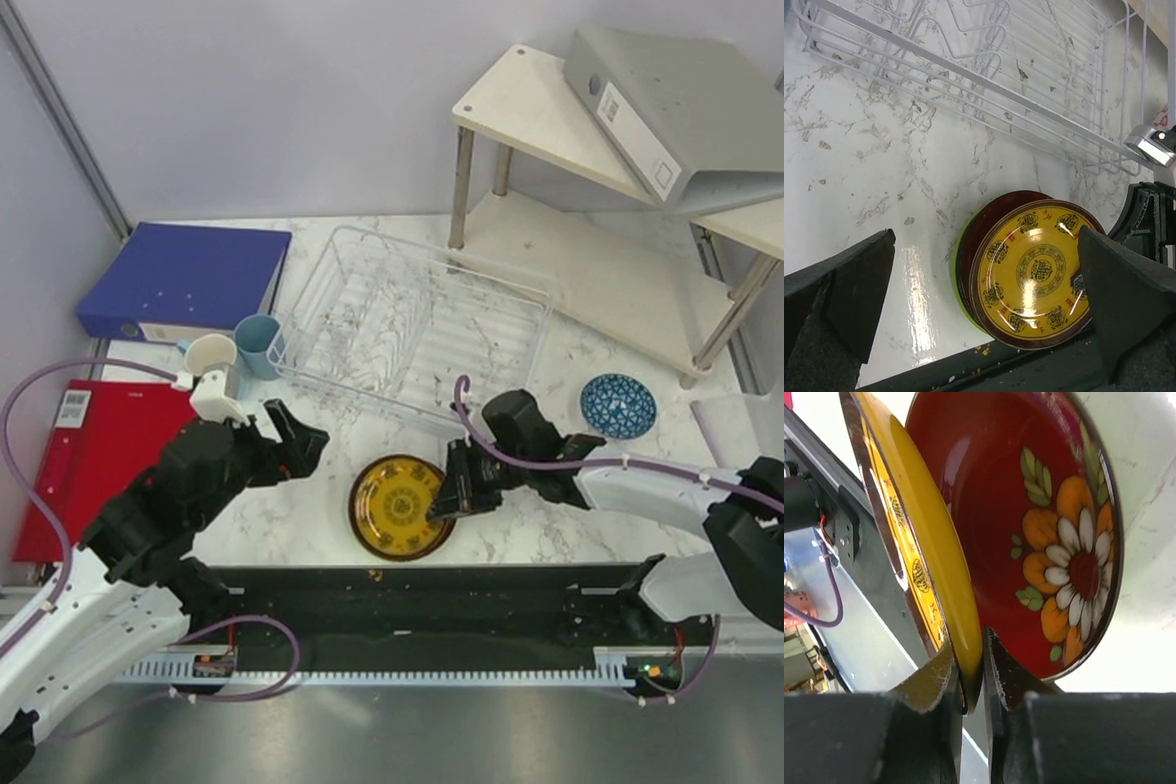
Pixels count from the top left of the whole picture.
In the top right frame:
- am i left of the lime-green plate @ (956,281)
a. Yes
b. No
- b.
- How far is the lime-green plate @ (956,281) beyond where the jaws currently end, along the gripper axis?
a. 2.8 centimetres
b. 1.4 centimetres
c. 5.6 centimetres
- c.
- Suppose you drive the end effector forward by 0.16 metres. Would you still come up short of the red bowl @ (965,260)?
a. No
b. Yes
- a.
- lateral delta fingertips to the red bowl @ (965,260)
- 2.0 centimetres to the left
